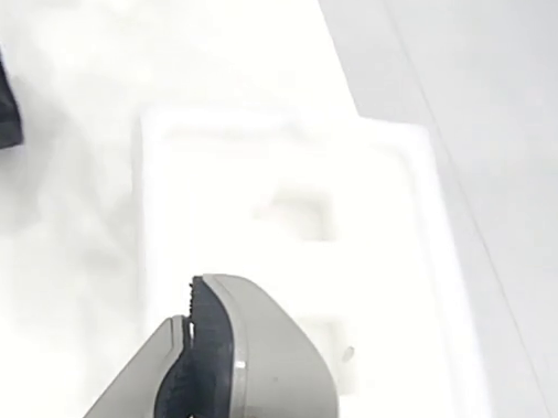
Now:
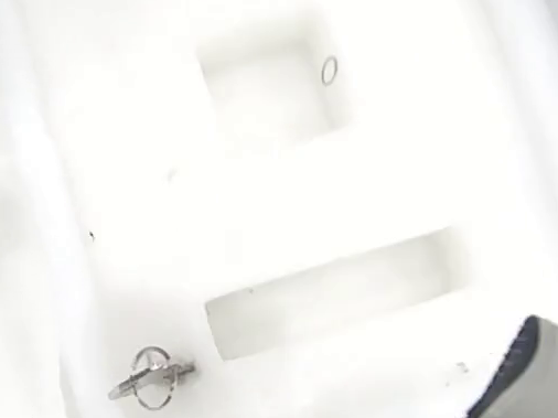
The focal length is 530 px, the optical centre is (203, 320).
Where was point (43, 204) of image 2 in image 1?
hidden
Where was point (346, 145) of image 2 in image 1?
[349, 404]
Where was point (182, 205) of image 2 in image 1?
out of view
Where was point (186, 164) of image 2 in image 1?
hidden
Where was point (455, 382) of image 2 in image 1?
out of view
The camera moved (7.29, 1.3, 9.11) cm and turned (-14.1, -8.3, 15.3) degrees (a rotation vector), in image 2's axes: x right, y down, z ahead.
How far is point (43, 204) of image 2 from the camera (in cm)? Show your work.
In image 1: hidden, so can't triangulate
Estimated depth ≈ 19.1 cm
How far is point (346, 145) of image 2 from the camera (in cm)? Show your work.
In image 1: (349, 404)
Lens distortion: small
Without the rotation = (349, 404) rotated by (14.1, 8.3, -15.3) degrees = (436, 221)
Parallax in x = 436 - 346 = 90 px
Pixels from centre = 436 - 203 = 233 px
Depth = (focal length * move right - pixels from centre * move ahead) / parallax = (530 * 7.29 - 233 * 9.11) / 90 = (3863.7 - 2122.63) / 90 = 1741.07 / 90 = 19.3 cm
